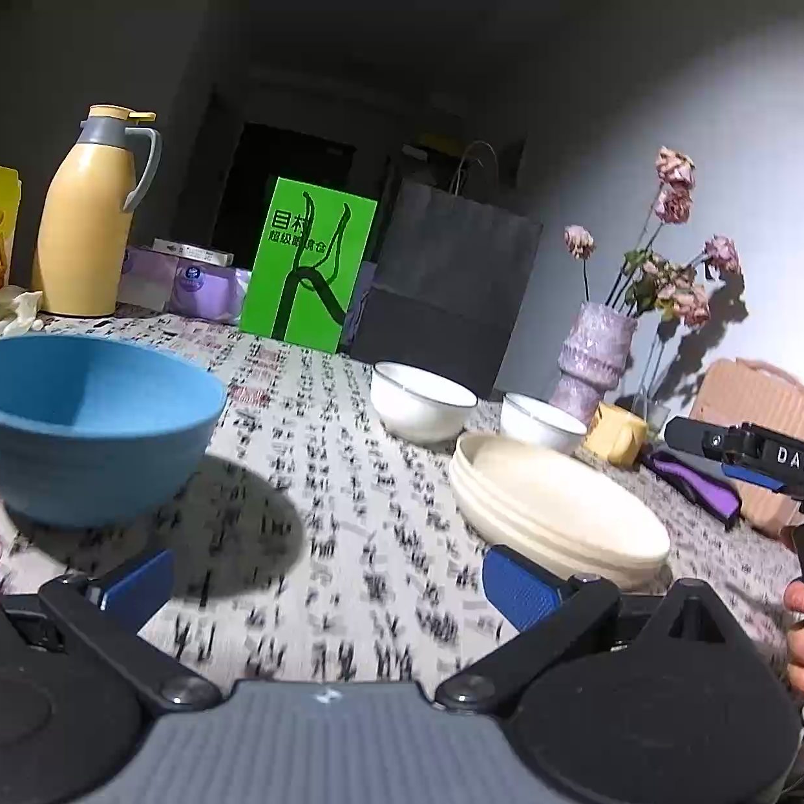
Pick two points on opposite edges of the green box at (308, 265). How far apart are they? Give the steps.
Real size ≈ 17.3 cm
Edges: (257, 251), (356, 278)
Size in the image = √((356 − 257)² + (278 − 251)²) = 103 px
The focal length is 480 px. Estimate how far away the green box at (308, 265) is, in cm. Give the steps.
Depth = focal length × real size / size in the image = 480 × 17.3 / 103 = 80.6 cm
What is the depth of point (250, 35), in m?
3.086
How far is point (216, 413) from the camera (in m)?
0.223
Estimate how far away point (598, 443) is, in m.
0.692
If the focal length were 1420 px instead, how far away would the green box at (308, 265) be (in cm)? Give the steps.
Depth = focal length × real size / size in the image = 1420 × 17.3 / 103 = 238.5 cm
